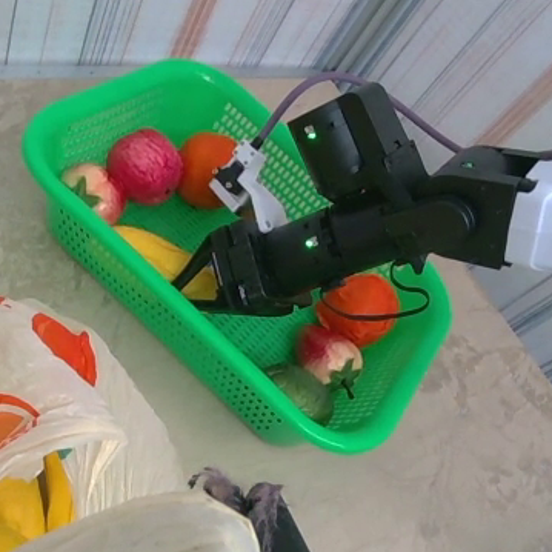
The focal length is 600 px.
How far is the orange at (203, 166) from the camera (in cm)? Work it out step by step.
Actual size ≈ 7.2 cm
Edges: (195, 205), (211, 133)
Size in the image = √((211 − 195)² + (205 − 133)²) = 74 px
Depth = focal length × actual size / size in the image = 600 × 7.2 / 74 = 58.4 cm
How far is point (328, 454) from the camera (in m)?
0.543
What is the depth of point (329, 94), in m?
0.891
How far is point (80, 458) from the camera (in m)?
0.261
